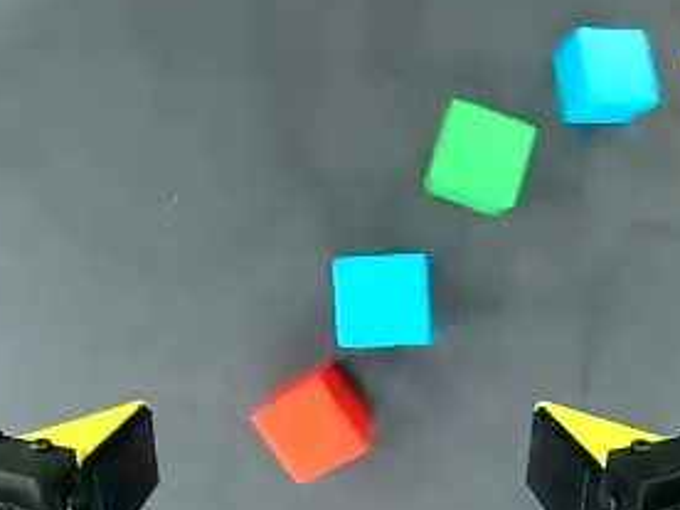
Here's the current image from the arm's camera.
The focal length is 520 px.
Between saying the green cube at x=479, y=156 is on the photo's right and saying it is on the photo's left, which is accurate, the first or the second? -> the first
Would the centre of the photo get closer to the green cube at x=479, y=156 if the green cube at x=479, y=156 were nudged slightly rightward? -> no
